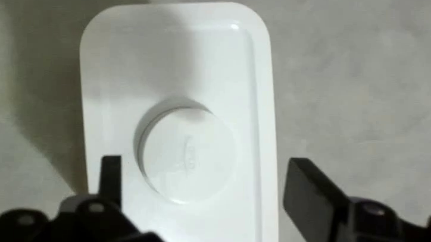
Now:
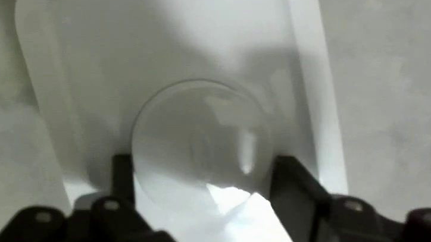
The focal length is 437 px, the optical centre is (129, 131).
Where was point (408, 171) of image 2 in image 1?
hidden
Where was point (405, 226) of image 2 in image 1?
on the gripper
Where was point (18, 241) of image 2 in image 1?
on the gripper
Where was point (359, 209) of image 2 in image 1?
on the gripper
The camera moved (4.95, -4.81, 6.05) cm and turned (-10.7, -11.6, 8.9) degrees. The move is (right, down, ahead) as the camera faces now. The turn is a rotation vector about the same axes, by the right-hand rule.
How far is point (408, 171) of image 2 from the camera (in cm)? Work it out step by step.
Match in image 1: hidden, so can't triangulate
Depth by eye ≈ 34.1 cm
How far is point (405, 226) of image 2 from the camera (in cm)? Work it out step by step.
Match in image 1: it moves with the camera, so can't triangulate
Depth by eye ≈ 11.9 cm
